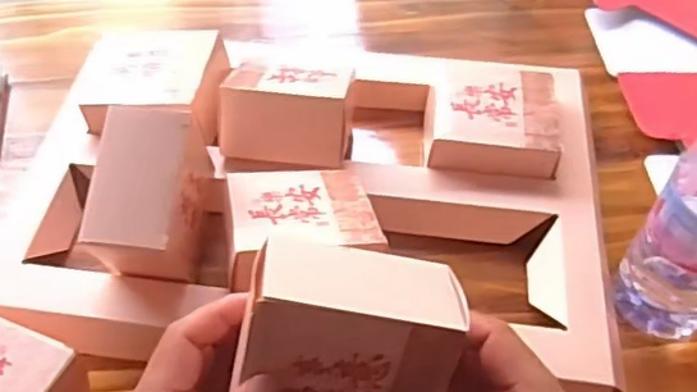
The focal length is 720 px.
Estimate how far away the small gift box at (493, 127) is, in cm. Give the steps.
Endpoints: (426, 120), (558, 120)
Actual span ≈ 9.3 cm
Span in pixels = 558 - 426 = 132 px
Distance = focal length · actual span / span in pixels = 720 · 9.3 / 132 = 50.7 cm
